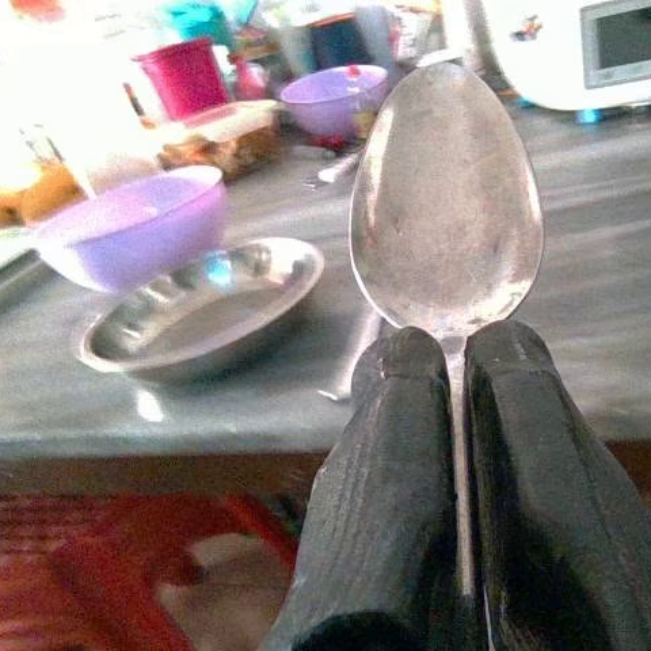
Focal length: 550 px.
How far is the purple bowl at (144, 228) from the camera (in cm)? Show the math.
Real size ≈ 12.4 cm
Edge pixels: (53, 267), (225, 195)
Size in pixels = √((225 - 53)² + (267 - 195)²) = 186 px
Distance = focal length · real size / size in pixels = 550 · 12.4 / 186 = 36.7 cm
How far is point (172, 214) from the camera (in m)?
0.35
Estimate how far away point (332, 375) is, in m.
0.26
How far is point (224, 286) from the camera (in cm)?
35.3
